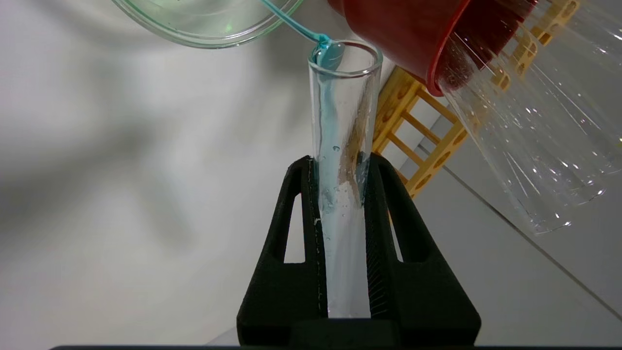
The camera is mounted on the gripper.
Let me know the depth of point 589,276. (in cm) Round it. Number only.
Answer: 40
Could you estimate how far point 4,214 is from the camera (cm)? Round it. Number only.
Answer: 16
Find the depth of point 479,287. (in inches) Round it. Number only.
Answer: 20
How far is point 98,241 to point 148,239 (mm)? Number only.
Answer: 38
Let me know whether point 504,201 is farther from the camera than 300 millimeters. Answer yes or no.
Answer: yes
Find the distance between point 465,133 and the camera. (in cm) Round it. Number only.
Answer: 29
